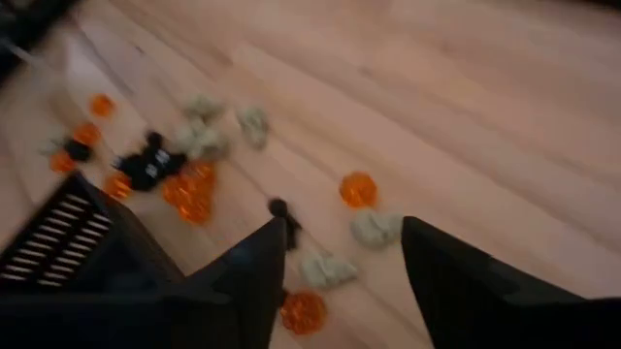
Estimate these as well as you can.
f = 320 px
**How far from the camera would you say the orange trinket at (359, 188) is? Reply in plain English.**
The scene depth at the orange trinket at (359, 188) is 19.9cm.

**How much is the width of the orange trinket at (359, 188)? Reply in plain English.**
The physical width of the orange trinket at (359, 188) comes out to 2.4cm.

